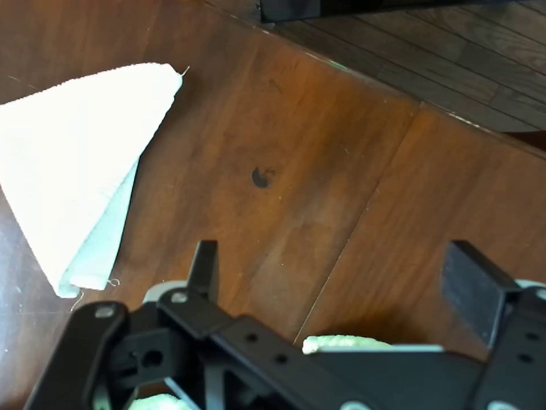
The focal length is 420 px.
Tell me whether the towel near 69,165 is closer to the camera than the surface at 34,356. yes
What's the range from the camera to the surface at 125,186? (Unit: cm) 40 centimeters
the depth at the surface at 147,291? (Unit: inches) 17 inches
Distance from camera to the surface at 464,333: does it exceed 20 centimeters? yes
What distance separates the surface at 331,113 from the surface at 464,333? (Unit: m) 0.24 meters
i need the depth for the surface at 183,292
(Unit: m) 0.11 meters
